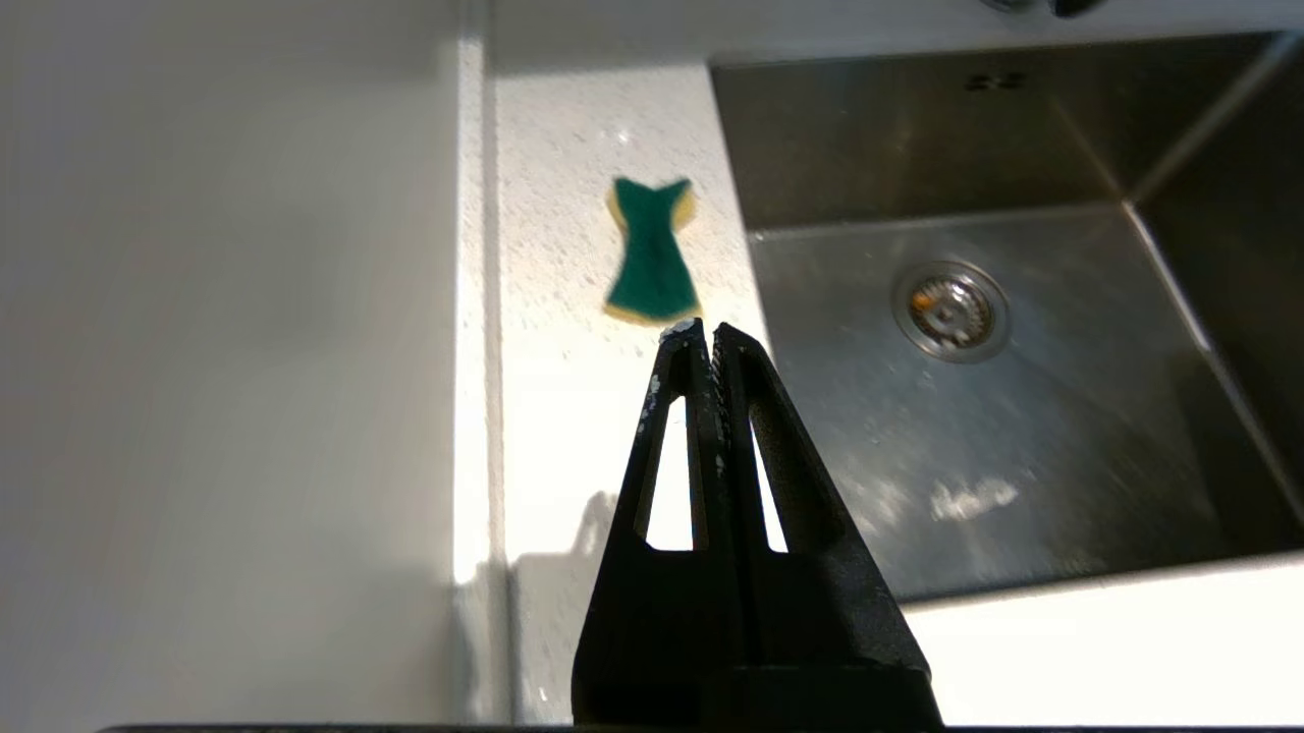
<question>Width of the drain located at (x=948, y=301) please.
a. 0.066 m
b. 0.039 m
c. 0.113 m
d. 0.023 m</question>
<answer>c</answer>
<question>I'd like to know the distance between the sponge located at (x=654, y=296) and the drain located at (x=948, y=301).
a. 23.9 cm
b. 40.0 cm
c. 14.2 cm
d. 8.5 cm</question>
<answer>b</answer>
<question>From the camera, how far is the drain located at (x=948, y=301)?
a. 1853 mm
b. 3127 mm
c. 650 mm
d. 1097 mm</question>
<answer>c</answer>
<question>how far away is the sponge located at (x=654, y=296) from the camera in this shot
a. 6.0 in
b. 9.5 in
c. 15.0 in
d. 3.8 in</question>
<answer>c</answer>
